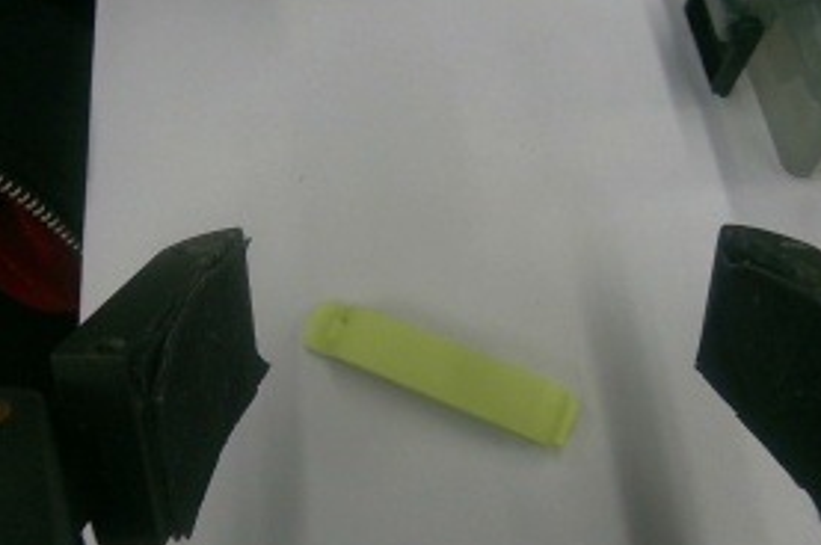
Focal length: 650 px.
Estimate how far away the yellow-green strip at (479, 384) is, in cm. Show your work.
Real size: about 6.7 cm
Edges: (312, 316), (573, 423)
Apparent size = sqrt((573 - 312)^2 + (423 - 316)^2) = 282 px
Depth = focal length * real size / apparent size = 650 * 6.7 / 282 = 15.4 cm
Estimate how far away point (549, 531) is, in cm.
13.6
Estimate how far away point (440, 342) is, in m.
0.142
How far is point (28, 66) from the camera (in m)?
0.207
